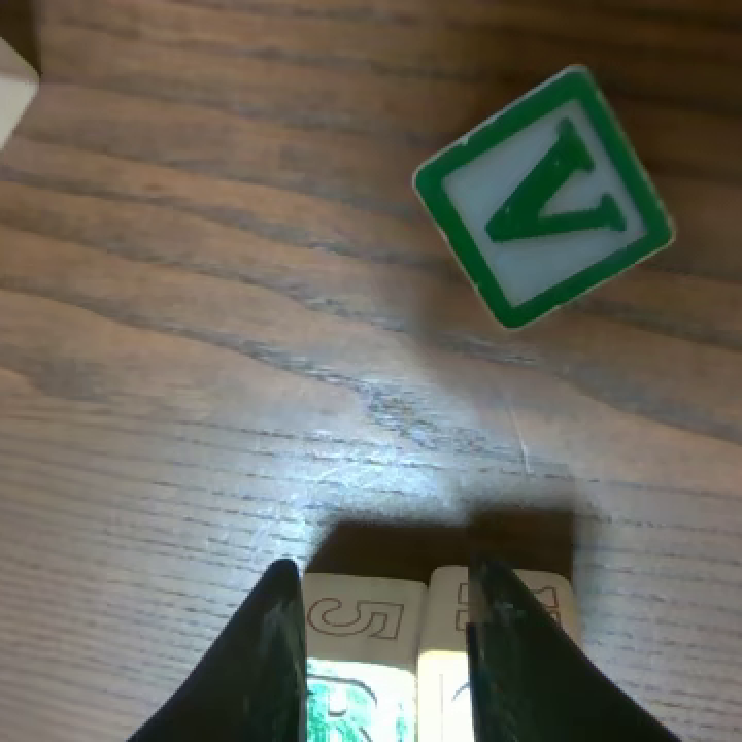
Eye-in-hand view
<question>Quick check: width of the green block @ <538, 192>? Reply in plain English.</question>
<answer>Somewhere near 29 mm.</answer>
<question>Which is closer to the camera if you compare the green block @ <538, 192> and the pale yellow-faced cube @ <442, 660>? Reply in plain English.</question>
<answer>The nearer one is the green block.</answer>
